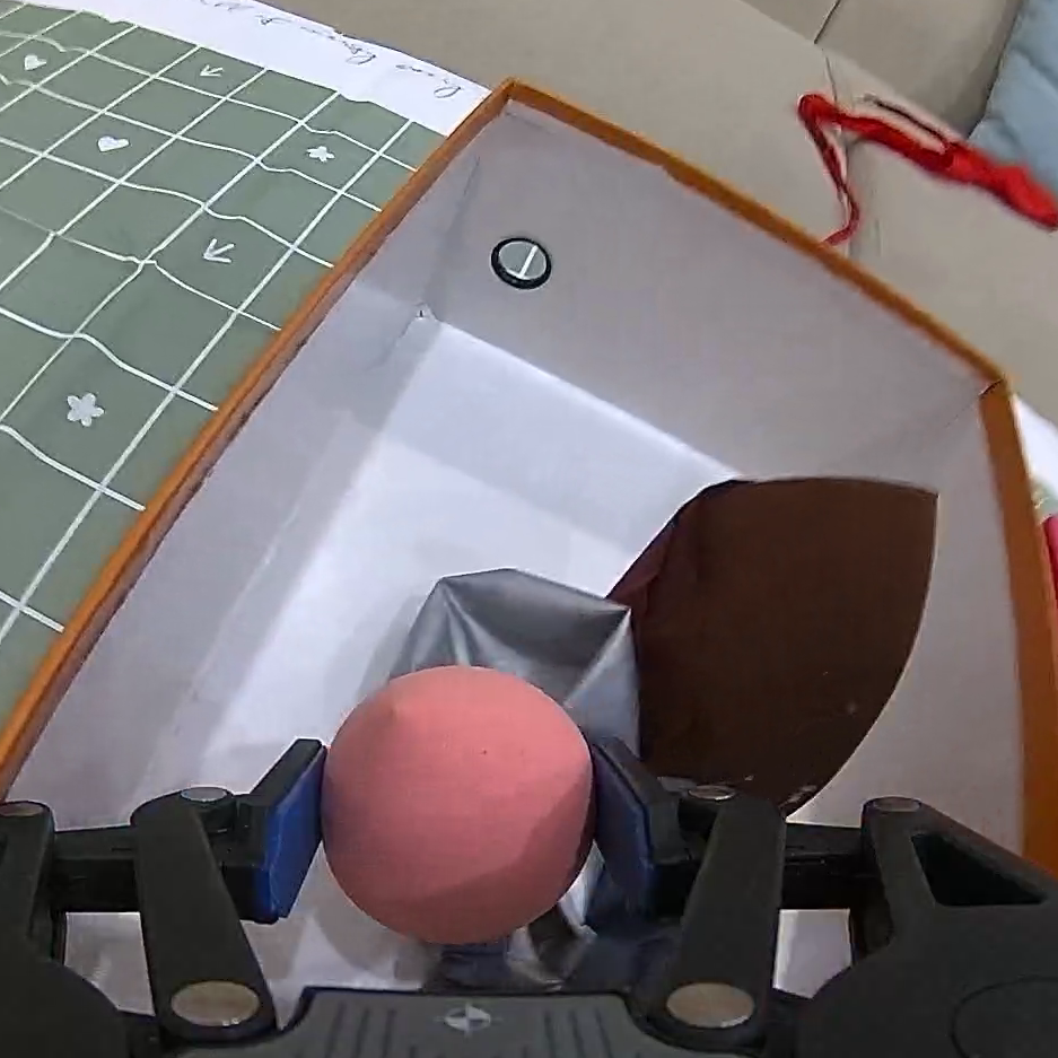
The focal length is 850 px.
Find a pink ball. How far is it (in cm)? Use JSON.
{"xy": [458, 780], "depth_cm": 11.6}
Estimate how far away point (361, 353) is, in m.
0.25
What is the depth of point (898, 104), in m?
0.80
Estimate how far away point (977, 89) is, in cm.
85.2
